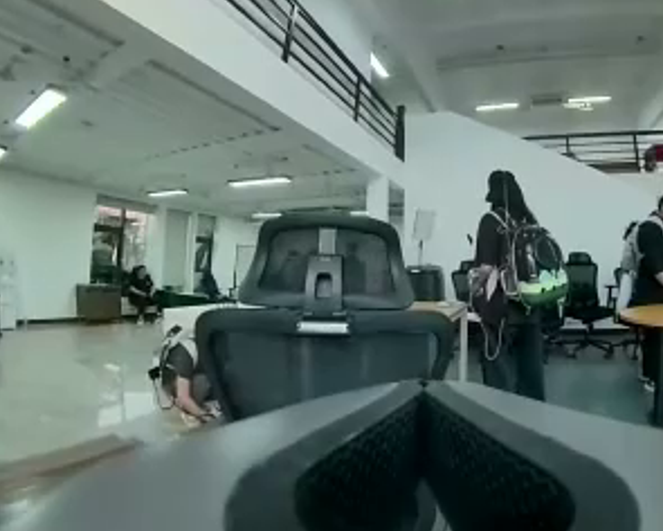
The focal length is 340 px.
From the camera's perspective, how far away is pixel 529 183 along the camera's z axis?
164.52 inches

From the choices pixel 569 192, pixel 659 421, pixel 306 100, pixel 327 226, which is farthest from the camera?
pixel 569 192

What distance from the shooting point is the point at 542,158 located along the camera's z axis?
4096mm

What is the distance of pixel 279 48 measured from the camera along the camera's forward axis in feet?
9.016

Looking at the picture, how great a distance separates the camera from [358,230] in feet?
2.130

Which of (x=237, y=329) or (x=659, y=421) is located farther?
(x=659, y=421)

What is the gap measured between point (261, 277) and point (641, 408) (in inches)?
105.29

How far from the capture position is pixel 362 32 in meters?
4.284

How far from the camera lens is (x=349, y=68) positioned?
12.047ft

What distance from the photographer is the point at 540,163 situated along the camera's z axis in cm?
411.2

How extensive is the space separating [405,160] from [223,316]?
5.023 metres

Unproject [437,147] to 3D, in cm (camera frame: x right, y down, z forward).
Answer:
(161.5, -185.7, 490.8)

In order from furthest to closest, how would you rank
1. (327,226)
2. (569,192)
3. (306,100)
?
(569,192), (306,100), (327,226)

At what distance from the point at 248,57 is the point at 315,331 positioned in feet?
7.225

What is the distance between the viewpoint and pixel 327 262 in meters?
0.602

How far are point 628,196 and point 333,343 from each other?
506.6 cm

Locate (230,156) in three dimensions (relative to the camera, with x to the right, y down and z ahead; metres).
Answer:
(-1.347, -1.370, 4.325)

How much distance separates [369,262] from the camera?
26.07 inches

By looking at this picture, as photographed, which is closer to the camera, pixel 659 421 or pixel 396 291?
pixel 396 291

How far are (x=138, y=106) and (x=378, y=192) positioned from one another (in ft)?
9.680

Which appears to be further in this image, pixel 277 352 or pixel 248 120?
pixel 248 120

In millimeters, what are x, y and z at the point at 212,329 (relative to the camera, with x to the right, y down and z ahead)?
(-226, 122, 657)

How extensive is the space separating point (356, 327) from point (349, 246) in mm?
153
